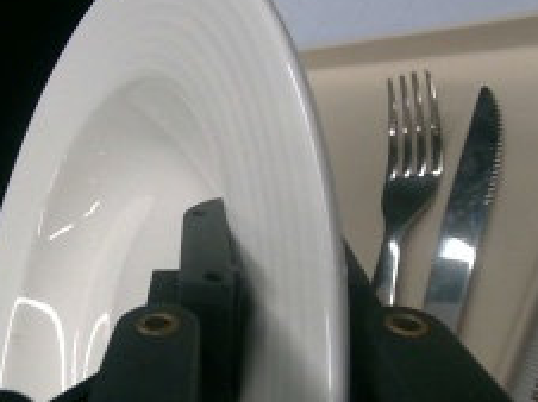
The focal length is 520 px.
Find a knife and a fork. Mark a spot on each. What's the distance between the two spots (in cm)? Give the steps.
Knife: pixel (472, 189), depth ≈ 19.0 cm
Fork: pixel (413, 129), depth ≈ 22.1 cm
Offset across the image ≈ 3.0 cm
Depth offset = 22.1 − 19.0 = 3.1 cm
Total distance = √(offset across the image² + depth offset²) = √(3.0² + 3.1²) = 4.3 cm
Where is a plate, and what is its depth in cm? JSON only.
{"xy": [174, 124], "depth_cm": 15.0}
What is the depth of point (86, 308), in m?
0.208
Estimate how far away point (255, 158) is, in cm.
8.7
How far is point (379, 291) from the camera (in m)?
0.202
